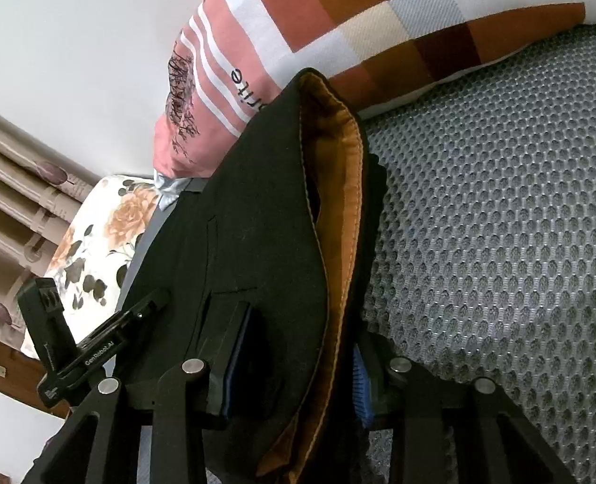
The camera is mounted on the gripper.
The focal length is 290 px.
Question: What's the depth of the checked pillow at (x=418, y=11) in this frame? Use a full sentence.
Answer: The distance from the camera to the checked pillow at (x=418, y=11) is 12.6 cm.

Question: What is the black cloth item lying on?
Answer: A grey mesh-textured surface

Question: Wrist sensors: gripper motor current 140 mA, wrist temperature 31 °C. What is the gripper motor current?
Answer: The gripper motor current is 140 mA.

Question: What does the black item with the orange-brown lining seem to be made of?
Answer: Fabric

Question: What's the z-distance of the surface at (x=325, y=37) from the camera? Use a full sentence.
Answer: The surface at (x=325, y=37) has a depth from the camera of 16.0 cm.

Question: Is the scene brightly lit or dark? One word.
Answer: Bright

